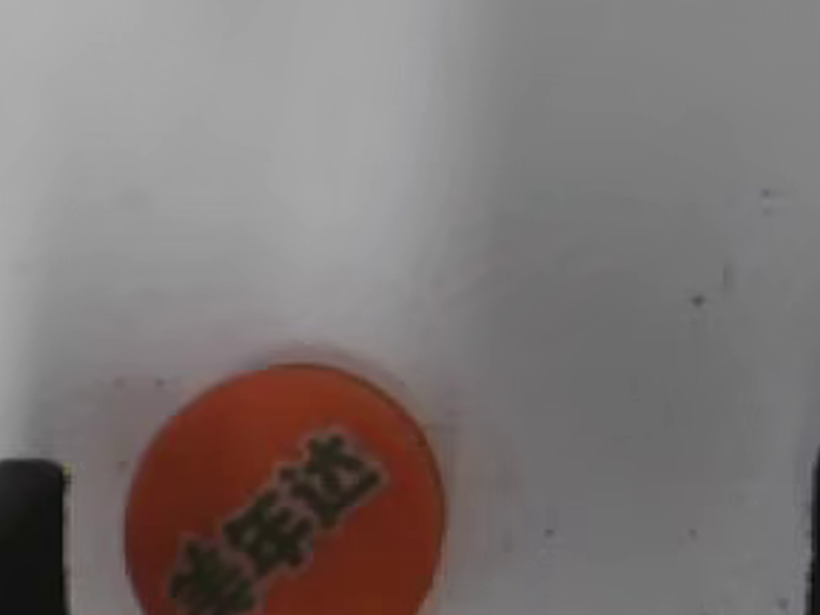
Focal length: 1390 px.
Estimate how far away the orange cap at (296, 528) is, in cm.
13.6
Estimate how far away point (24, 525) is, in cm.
10.6
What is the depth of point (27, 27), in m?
0.145
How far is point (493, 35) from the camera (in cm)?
14.3
